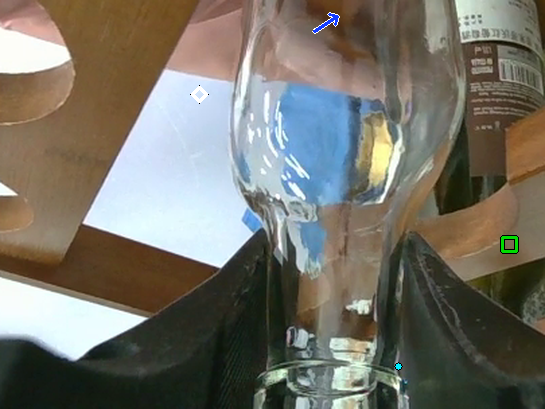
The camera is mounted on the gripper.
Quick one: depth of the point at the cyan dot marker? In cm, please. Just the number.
11.9
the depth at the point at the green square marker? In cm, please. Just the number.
14.5
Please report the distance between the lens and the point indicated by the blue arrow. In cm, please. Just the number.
11.4
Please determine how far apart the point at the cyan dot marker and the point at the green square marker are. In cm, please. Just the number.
4.9
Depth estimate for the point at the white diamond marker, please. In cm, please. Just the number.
61.8
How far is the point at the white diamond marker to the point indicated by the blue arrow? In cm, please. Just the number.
51.7
